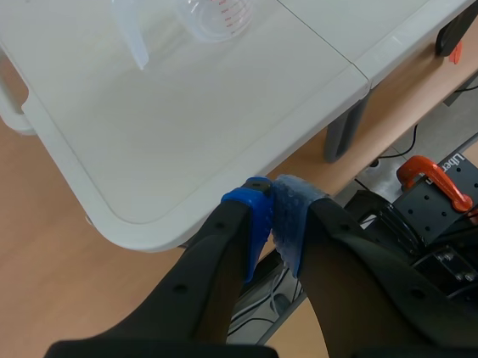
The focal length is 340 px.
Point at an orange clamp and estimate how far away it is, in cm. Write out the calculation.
Pixel: (430, 177)
Opposite edges: (401, 166), (470, 197)
Size in the image = sqrt((470 - 401)^2 + (197 - 166)^2) = 76 px
True size ≈ 10.0 cm
Depth = focal length * true size / size in the image = 340 * 10.0 / 76 = 44.7 cm
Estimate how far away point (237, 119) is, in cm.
31.0
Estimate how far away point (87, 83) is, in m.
0.35
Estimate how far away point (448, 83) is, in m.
0.51
